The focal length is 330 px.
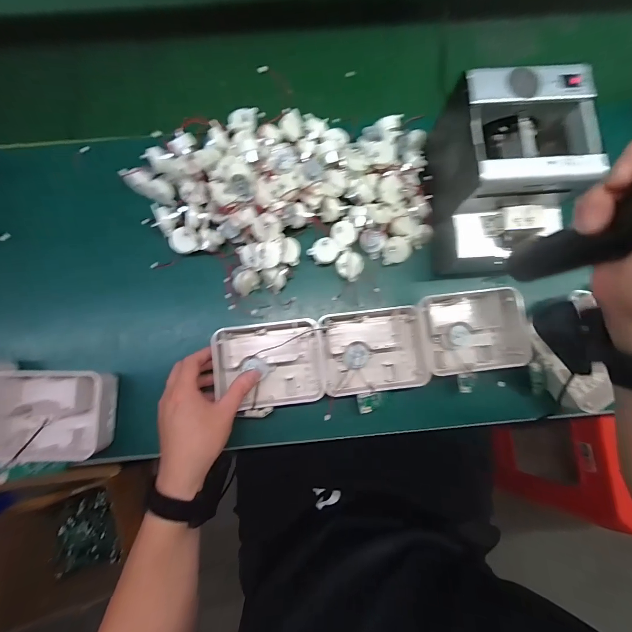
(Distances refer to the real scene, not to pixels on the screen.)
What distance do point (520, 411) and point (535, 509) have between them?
62.2cm

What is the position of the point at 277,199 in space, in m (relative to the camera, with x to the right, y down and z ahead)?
(-0.048, -0.145, 0.416)

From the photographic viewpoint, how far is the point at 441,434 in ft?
1.562

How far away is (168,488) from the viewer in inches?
12.74

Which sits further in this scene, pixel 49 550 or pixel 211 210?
pixel 49 550

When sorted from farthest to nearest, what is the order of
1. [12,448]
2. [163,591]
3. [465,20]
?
[465,20], [12,448], [163,591]

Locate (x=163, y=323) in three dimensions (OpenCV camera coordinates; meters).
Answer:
(-0.205, 0.011, 0.447)

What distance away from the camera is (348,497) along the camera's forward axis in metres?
0.481

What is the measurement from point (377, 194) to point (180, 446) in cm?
36.4

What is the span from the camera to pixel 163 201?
0.451 metres

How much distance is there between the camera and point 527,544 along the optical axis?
2.725ft

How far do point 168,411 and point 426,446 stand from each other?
35.1 centimetres

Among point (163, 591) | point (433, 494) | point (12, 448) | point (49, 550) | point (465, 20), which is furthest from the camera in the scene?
point (49, 550)

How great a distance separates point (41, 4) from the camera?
22.90 inches

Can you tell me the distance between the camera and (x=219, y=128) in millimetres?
446

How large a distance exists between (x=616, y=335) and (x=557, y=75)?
0.271m

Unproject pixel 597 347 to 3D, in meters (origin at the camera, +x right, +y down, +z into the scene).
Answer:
(0.214, 0.024, 0.253)

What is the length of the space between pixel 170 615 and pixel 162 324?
309 mm

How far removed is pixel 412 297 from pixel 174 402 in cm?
31.5

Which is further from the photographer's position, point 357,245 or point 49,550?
point 49,550

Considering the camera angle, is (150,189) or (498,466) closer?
(150,189)

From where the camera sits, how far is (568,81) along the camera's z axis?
33.0cm

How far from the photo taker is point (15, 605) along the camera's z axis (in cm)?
83.5
